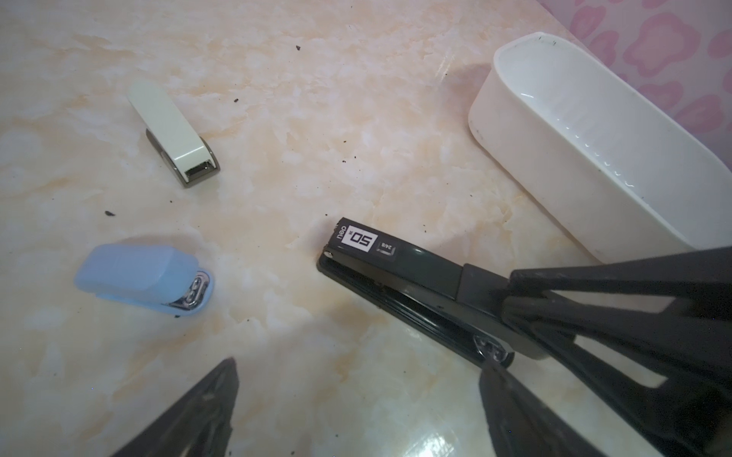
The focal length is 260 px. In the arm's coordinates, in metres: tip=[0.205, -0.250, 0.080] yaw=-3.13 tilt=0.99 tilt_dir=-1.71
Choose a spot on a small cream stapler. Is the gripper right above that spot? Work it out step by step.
Small cream stapler: pixel (184, 149)
Where the gripper would land: (326, 377)
Error right in the picture ≈ -0.105 m
Error up in the picture ≈ 0.123 m
Picture right, in the arm's axes = (cos(yaw), sin(yaw)) = (cos(-3.13), sin(-3.13)) = (-1.000, -0.012)
Picture up, in the arm's axes = (-sin(yaw), cos(yaw)) = (0.012, -1.000)
Move = error right × picture right + error up × picture up = -0.105 × (-1.000, -0.012) + 0.123 × (0.012, -1.000) = (0.106, -0.122) m
Goal = tip + move = (0.205, -0.250) + (0.106, -0.122) = (0.311, -0.372) m
Length of the move = √(0.106² + (-0.122)²) = 0.162 m
Lined up (within 0.02 m)? 0.162 ≥ 0.02, so no
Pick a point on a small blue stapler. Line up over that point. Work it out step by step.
Small blue stapler: pixel (156, 278)
Where the gripper would land: (326, 377)
Error right in the picture ≈ -0.091 m
Error up in the picture ≈ 0.040 m
Picture right, in the arm's axes = (cos(yaw), sin(yaw)) = (cos(-3.13), sin(-3.13)) = (-1.000, -0.012)
Picture up, in the arm's axes = (-sin(yaw), cos(yaw)) = (0.012, -1.000)
Move = error right × picture right + error up × picture up = -0.091 × (-1.000, -0.012) + 0.040 × (0.012, -1.000) = (0.091, -0.039) m
Goal = tip + move = (0.205, -0.250) + (0.091, -0.039) = (0.296, -0.289) m
Length of the move = √(0.091² + (-0.039)²) = 0.099 m
Lined up to begin with (within 0.02 m)? 0.099 ≥ 0.02, so no
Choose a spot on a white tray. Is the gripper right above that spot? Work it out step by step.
White tray: pixel (565, 145)
Where the gripper would land: (326, 377)
Error right in the picture ≈ 0.180 m
Error up in the picture ≈ 0.155 m
Picture right, in the arm's axes = (cos(yaw), sin(yaw)) = (cos(-3.13), sin(-3.13)) = (-1.000, -0.012)
Picture up, in the arm's axes = (-sin(yaw), cos(yaw)) = (0.012, -1.000)
Move = error right × picture right + error up × picture up = 0.180 × (-1.000, -0.012) + 0.155 × (0.012, -1.000) = (-0.178, -0.157) m
Goal = tip + move = (0.205, -0.250) + (-0.178, -0.157) = (0.027, -0.407) m
Length of the move = √((-0.178)² + (-0.157)²) = 0.237 m
Lined up (within 0.02 m)? 0.237 ≥ 0.02, so no
